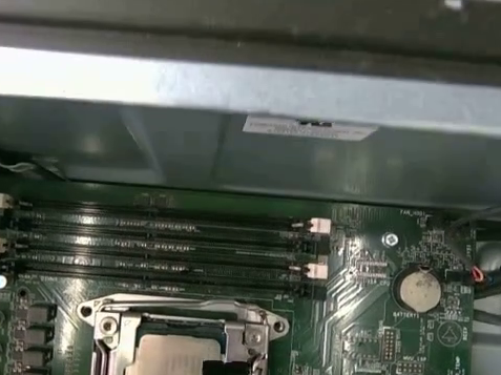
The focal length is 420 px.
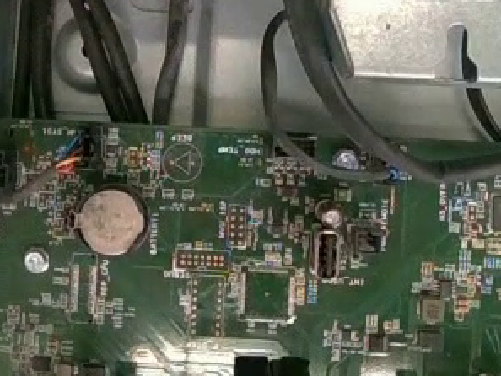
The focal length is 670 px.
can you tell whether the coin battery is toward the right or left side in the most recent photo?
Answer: left
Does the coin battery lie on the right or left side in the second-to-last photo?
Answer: right
